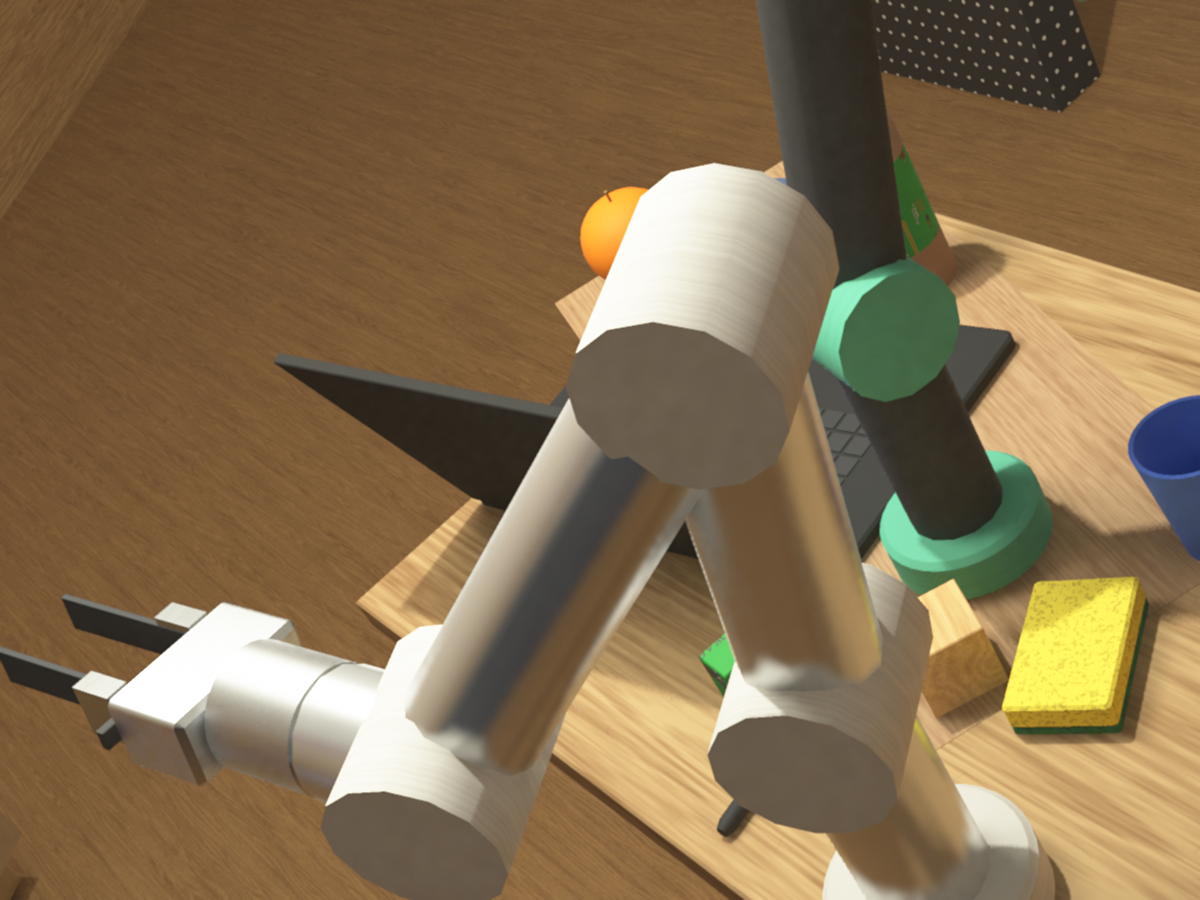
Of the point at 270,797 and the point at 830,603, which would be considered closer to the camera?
the point at 830,603

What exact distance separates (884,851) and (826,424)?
0.46m

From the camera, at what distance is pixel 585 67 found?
4.00 meters

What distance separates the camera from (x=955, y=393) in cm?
123.0

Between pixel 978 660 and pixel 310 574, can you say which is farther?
pixel 310 574

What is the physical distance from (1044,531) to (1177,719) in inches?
6.72

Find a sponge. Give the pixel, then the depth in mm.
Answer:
[1077,657], 1171 mm

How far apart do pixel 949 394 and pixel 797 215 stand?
1.294 feet

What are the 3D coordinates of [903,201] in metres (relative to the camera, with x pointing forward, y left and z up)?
(1.468, -0.215, 0.176)

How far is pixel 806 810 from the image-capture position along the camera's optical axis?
100.0 centimetres

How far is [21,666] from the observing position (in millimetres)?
1144

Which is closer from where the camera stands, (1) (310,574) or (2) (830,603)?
(2) (830,603)

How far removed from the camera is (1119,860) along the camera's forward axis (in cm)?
109.0

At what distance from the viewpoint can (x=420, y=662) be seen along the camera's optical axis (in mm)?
985

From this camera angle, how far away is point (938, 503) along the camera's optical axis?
1.25m

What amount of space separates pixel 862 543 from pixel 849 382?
208 mm

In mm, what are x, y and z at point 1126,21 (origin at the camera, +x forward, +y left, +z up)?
(3269, -829, 675)

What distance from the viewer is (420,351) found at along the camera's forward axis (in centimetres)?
350.2
